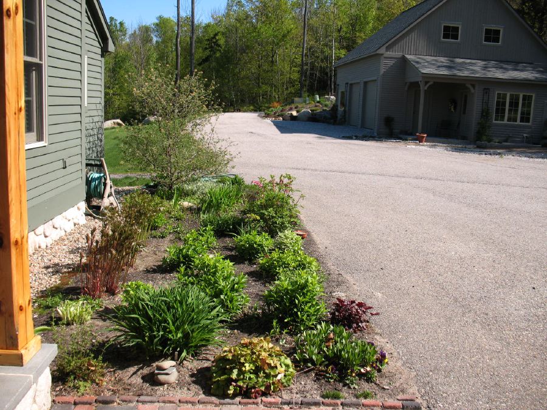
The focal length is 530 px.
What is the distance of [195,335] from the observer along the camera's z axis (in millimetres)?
3834

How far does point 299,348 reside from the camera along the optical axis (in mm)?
4020

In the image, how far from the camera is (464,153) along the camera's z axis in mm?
20203

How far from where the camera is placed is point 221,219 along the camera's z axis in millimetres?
7500

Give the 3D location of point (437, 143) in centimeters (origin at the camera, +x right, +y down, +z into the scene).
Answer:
(743, -277, 2381)

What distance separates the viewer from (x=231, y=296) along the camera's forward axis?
4.62 meters

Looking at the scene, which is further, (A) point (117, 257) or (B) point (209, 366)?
(A) point (117, 257)

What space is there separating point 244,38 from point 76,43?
45950 mm

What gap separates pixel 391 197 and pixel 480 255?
4.03 metres

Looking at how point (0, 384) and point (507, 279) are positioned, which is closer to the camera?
point (0, 384)

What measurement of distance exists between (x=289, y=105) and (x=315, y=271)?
3892 centimetres

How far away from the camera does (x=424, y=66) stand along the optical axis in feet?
81.5

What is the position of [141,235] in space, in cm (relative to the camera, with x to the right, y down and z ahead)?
(-161, 38, 642)

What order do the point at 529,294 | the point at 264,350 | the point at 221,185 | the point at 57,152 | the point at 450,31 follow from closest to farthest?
the point at 264,350, the point at 529,294, the point at 57,152, the point at 221,185, the point at 450,31

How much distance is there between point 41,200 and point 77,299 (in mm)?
2209

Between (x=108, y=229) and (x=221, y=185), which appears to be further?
(x=221, y=185)

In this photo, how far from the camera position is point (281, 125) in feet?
100

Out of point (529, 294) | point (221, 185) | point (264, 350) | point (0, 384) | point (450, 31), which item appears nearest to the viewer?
point (0, 384)

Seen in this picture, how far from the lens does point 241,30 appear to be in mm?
51719

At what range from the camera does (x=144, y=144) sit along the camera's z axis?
9.55 m

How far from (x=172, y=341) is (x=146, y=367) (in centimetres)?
25

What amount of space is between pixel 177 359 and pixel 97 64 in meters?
10.2

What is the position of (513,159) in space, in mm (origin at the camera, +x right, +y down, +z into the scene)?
(8773, -1664, 19234)
